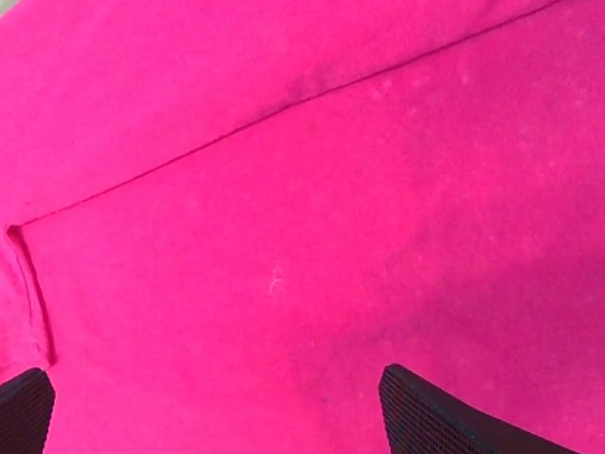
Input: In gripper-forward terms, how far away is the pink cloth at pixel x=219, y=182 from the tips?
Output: ~0.149 m
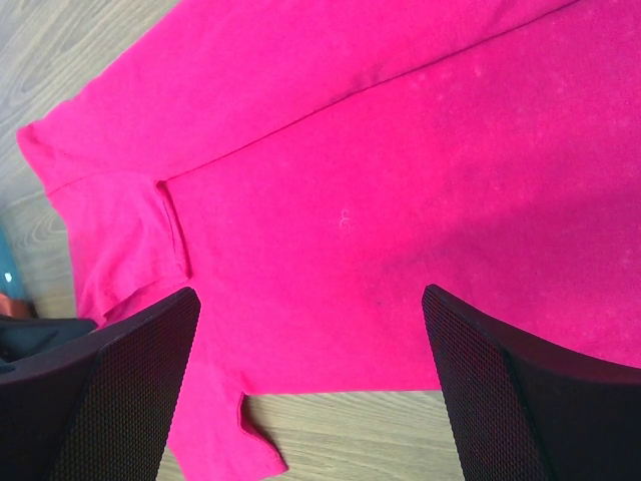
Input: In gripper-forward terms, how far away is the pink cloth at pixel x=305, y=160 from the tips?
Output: ~0.141 m
